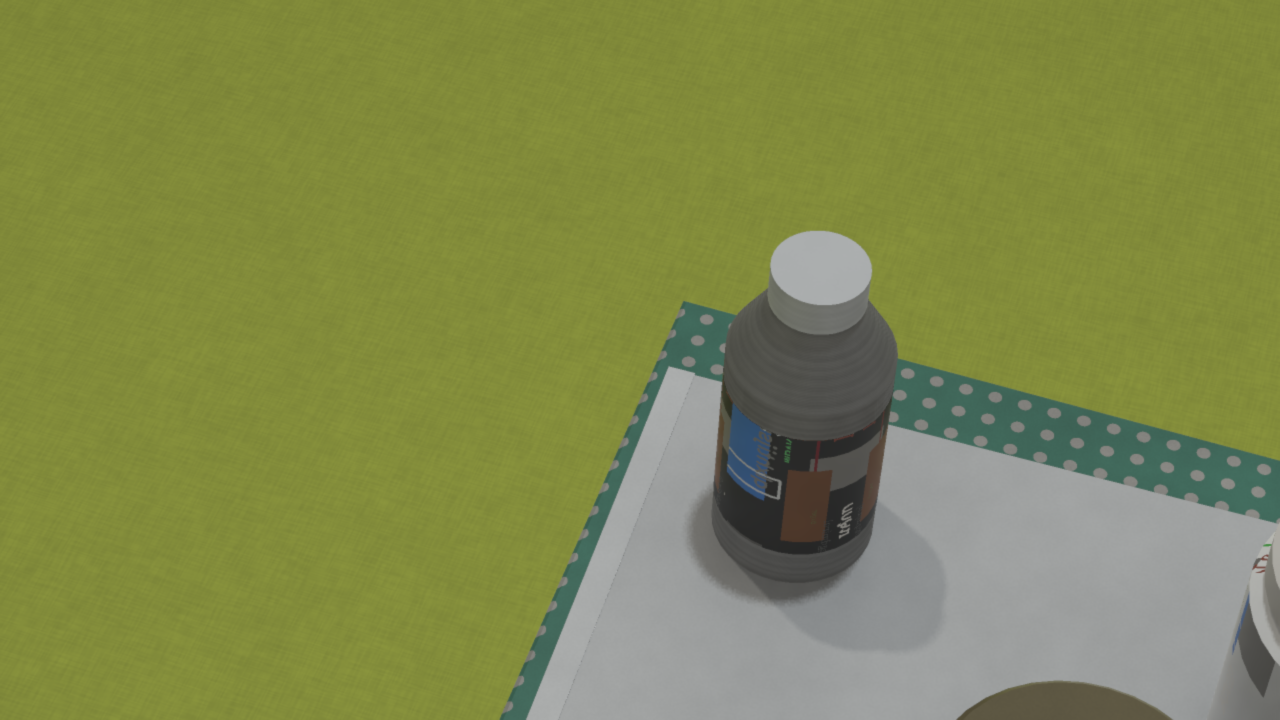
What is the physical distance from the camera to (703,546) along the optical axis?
0.98m

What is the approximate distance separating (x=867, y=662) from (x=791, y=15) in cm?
164.1

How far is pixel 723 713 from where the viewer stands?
943 millimetres

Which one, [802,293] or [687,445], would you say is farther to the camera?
[687,445]

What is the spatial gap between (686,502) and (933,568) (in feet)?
0.27

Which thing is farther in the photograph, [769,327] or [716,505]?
[716,505]

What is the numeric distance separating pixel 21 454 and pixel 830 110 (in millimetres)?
710

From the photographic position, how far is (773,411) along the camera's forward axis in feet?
3.01

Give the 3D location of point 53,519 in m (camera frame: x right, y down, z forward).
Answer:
(-0.417, 0.113, 2.179)

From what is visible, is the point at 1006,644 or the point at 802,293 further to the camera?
the point at 1006,644

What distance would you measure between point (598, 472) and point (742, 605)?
49.41 inches

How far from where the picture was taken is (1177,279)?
237.0 centimetres

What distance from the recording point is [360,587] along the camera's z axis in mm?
2148

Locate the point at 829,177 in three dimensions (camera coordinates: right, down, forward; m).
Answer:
(0.150, -0.145, 2.430)

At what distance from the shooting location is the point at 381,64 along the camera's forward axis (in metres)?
2.50

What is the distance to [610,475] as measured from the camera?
53.31 inches

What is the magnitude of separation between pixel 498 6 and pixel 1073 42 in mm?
478

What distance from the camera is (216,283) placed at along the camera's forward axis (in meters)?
2.33

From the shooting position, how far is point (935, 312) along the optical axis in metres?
2.34

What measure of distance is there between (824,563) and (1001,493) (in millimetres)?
71

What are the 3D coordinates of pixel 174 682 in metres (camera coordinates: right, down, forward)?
(-0.317, 0.220, 2.090)
